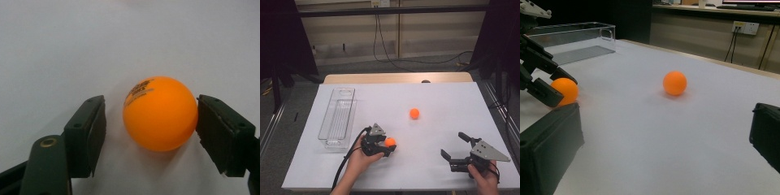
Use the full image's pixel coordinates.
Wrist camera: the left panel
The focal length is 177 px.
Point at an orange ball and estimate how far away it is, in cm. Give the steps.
Location: (161, 114)
Endpoints: (134, 87), (186, 140)
Span in the image = sqrt((186 - 134)^2 + (140 - 87)^2) = 74 px
Actual span ≈ 3.2 cm
Depth = focal length * actual span / span in the image = 177 * 3.2 / 74 = 7.7 cm
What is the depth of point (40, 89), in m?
0.118
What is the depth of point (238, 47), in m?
0.166
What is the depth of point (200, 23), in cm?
17.5
